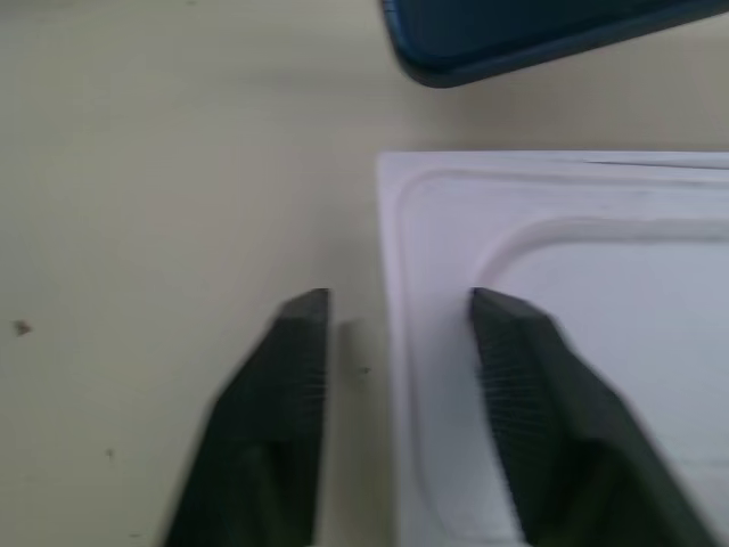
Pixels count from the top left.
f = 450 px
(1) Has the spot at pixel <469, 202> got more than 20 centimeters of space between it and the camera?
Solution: no
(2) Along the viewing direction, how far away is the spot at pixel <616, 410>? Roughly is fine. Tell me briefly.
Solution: 6 centimeters or so.
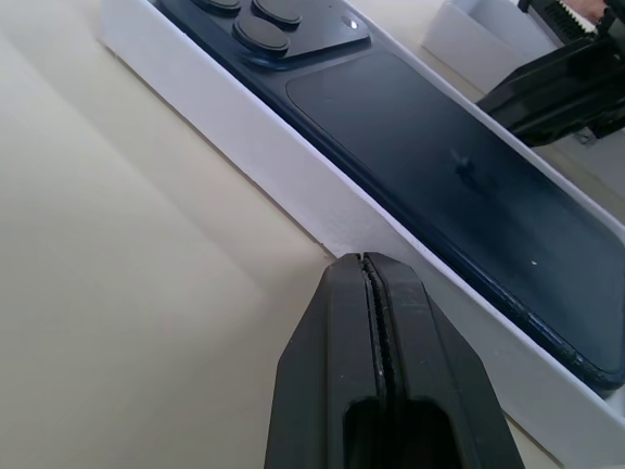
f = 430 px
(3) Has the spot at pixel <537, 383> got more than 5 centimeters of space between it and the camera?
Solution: yes
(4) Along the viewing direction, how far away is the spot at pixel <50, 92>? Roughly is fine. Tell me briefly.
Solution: 12 centimeters or so.
